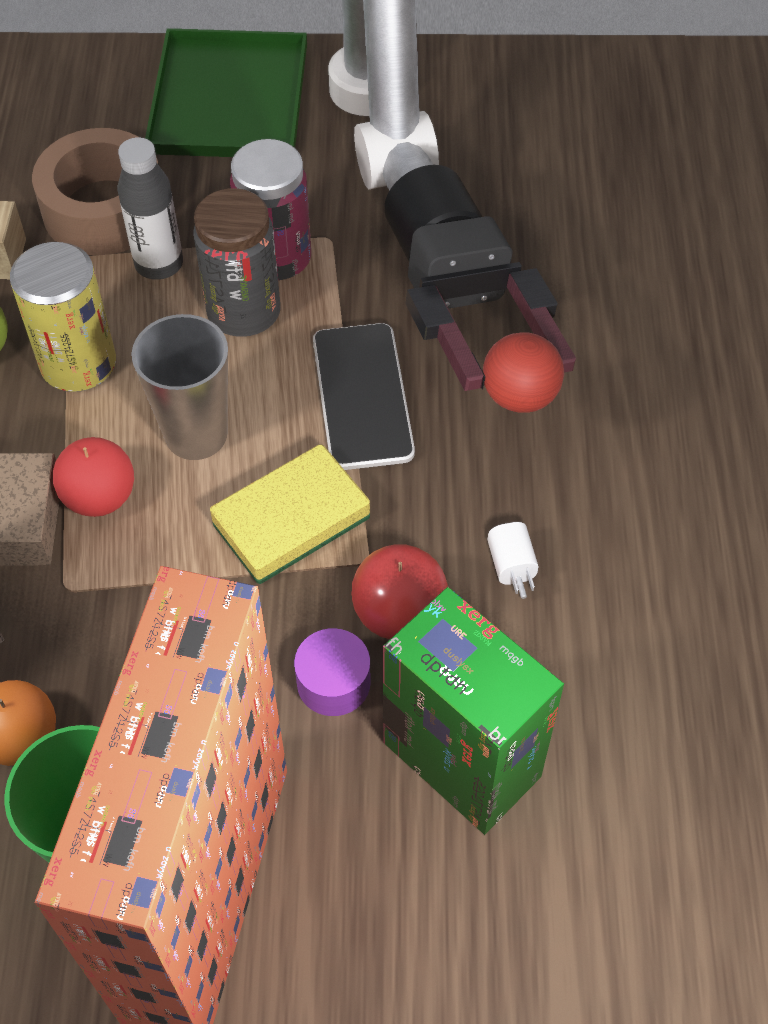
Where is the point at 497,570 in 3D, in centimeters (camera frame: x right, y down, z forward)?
(8.8, 4.6, 110.5)

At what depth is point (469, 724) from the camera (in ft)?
2.904

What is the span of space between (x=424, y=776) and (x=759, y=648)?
28.0 centimetres

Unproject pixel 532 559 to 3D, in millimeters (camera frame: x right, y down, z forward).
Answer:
(115, 37, 1095)

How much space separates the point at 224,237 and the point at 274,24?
185.2 cm

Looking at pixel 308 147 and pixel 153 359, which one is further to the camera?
pixel 308 147

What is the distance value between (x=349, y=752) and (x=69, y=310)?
413mm

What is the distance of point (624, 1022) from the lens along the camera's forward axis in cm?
93.9

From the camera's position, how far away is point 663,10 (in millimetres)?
2852

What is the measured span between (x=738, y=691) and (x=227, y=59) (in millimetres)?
820

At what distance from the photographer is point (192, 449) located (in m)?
1.160

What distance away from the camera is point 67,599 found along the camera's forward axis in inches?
43.69

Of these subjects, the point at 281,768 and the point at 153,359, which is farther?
the point at 153,359

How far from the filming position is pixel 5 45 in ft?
4.771

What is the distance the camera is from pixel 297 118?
54.58 inches

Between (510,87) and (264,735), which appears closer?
(264,735)

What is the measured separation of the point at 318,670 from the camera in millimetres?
1038
